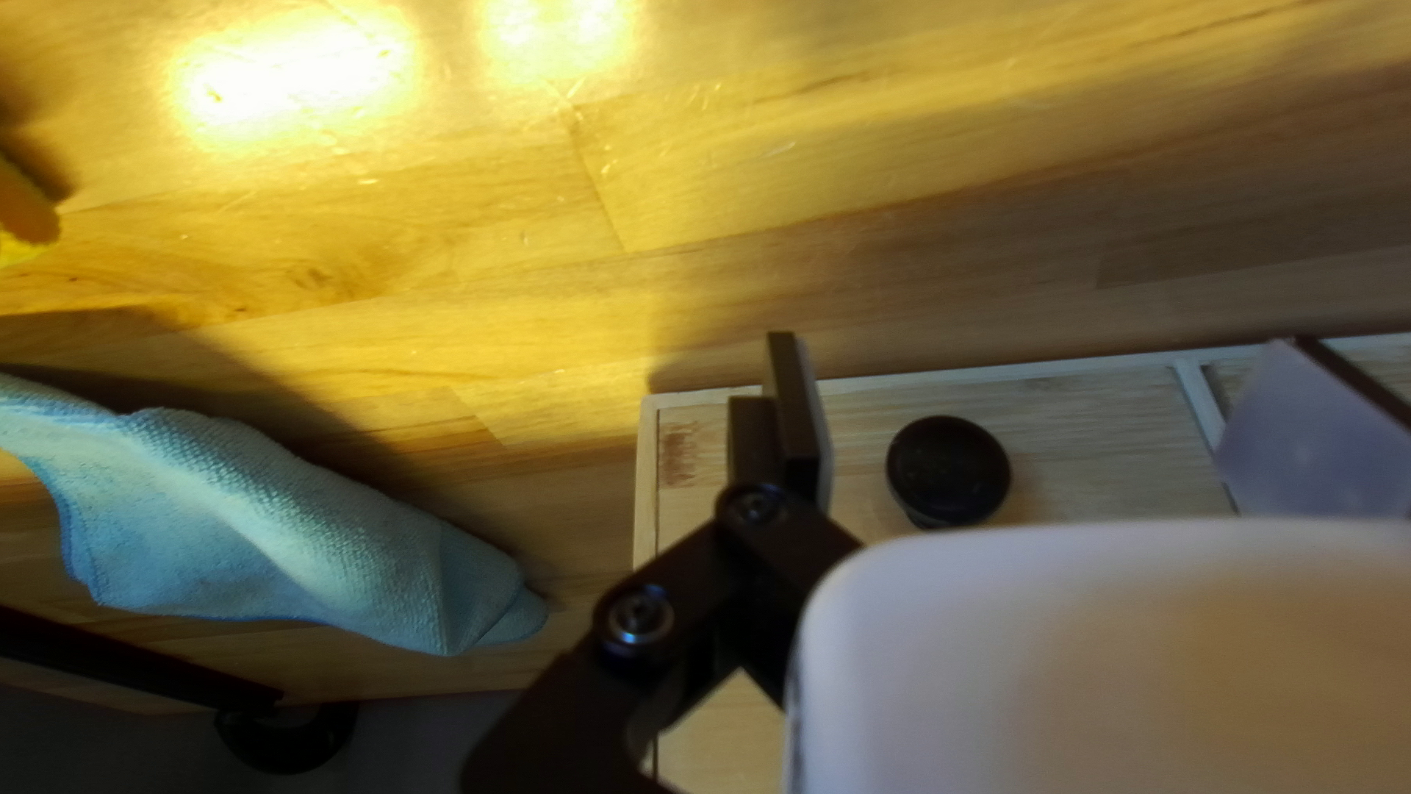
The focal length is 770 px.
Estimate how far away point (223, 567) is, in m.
0.305
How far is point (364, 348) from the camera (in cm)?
23.0
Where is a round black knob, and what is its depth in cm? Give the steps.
Pixel: (948, 468)
Edges: (886, 475), (1009, 466)
Span in pixels = √((1009 - 886)² + (475 - 466)²) = 123 px
Physical span ≈ 3.0 cm
Distance = focal length · physical span / span in pixels = 770 · 3.0 / 123 = 18.8 cm
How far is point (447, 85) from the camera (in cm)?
15.6
